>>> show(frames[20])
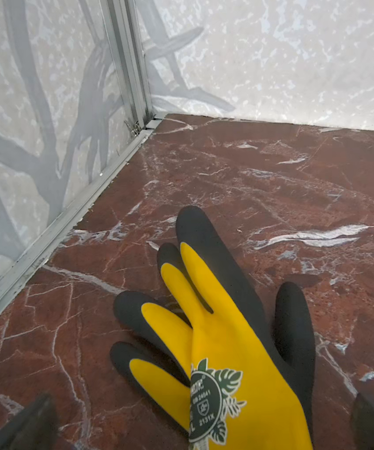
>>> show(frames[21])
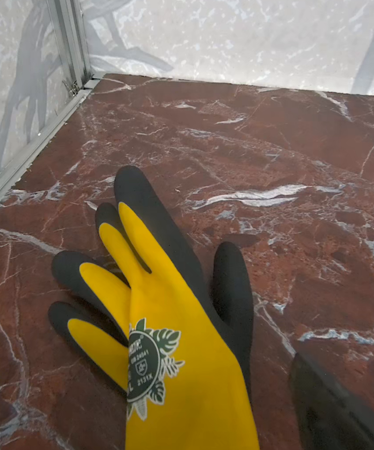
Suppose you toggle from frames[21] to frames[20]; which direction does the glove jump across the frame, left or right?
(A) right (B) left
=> A
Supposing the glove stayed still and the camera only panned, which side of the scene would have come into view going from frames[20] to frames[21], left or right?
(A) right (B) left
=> A
